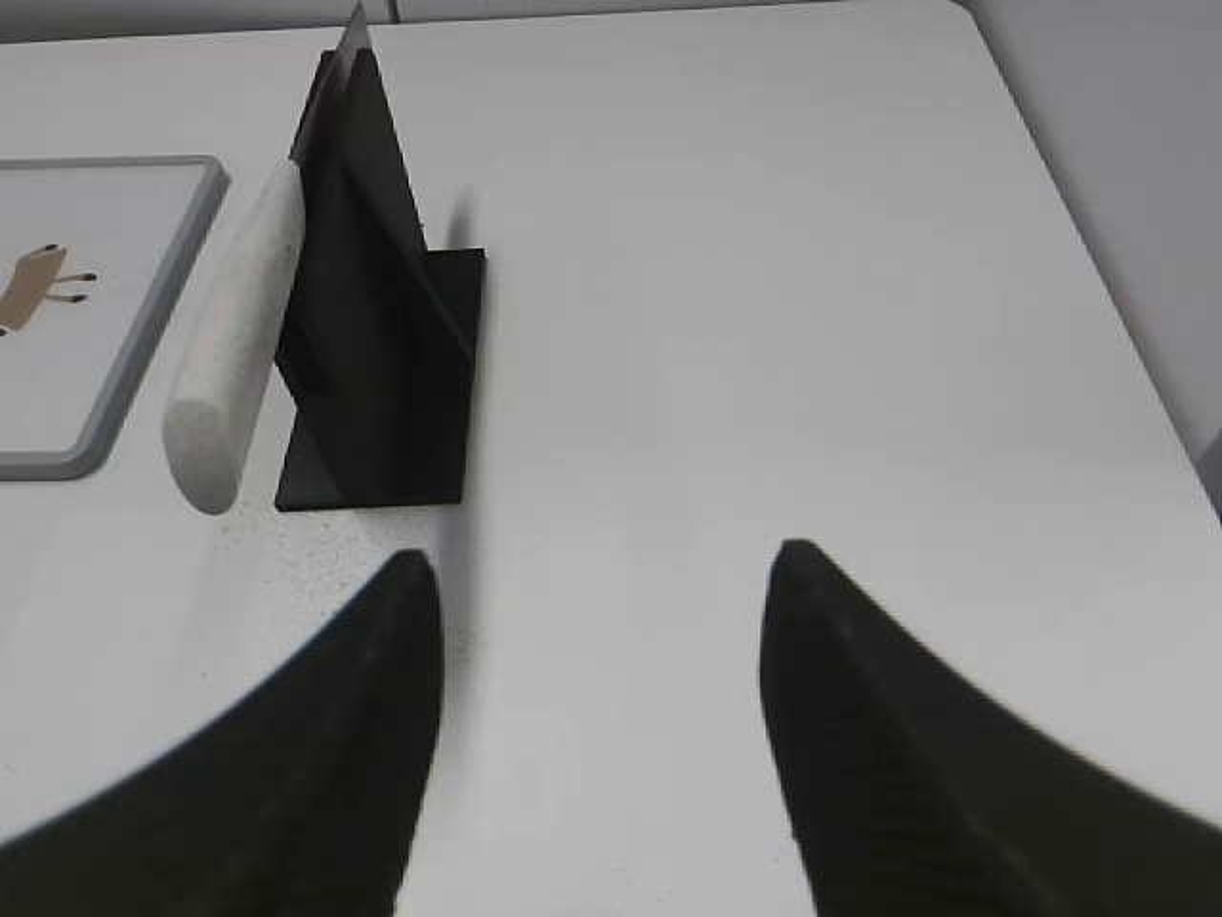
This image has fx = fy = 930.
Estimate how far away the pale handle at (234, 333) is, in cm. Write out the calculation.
True span ≈ 2.3 cm
Edge pixels: (199, 323), (276, 345)
Span in the image = √((276 − 199)² + (345 − 323)²) = 80 px
Distance = focal length × true span / span in the image = 930 × 2.3 / 80 = 26.7 cm
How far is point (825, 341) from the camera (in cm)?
44.0
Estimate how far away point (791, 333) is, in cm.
44.5
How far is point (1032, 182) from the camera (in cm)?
50.3
